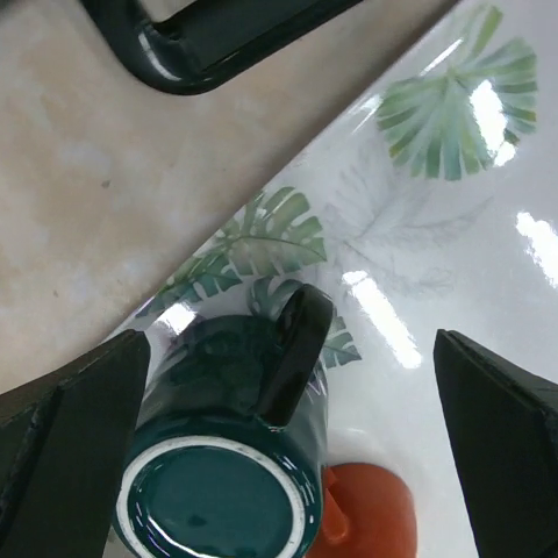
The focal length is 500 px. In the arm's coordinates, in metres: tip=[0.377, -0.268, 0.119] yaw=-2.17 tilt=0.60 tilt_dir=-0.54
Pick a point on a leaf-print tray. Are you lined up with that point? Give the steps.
Leaf-print tray: at (526, 202)
Spot straight below the gripper: (297, 266)
Error right in the image ≈ 0.104 m
Error up in the image ≈ 0.031 m
Image right, in the arm's axes = (cos(yaw), sin(yaw)) = (cos(-2.17), sin(-2.17)) = (-0.564, -0.826)
Image up, in the arm's axes = (-sin(yaw), cos(yaw)) = (0.826, -0.564)
Move = error right × image right + error up × image up = 0.104 × (-0.564, -0.826) + 0.031 × (0.826, -0.564) = (-0.033, -0.103) m
Goal = tip + move = (0.377, -0.268) + (-0.033, -0.103) = (0.344, -0.371) m
Distance to move = √((-0.033)² + (-0.103)²) = 0.108 m
Lined up (within 0.02 m)? 0.108 ≥ 0.02, so no
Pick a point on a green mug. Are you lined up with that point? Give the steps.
Green mug: at (221, 487)
Spot straight below the gripper: (297, 266)
Error right in the image ≈ -0.024 m
Error up in the image ≈ -0.060 m
Image right, in the arm's axes = (cos(yaw), sin(yaw)) = (cos(-2.17), sin(-2.17)) = (-0.564, -0.826)
Image up, in the arm's axes = (-sin(yaw), cos(yaw)) = (0.826, -0.564)
Move = error right × image right + error up × image up = -0.024 × (-0.564, -0.826) + (-0.060) × (0.826, -0.564) = (-0.036, 0.054) m
Goal = tip + move = (0.377, -0.268) + (-0.036, 0.054) = (0.341, -0.214) m
Distance to move = √((-0.036)² + 0.054²) = 0.065 m
Lined up (within 0.02 m)? 0.065 ≥ 0.02, so no
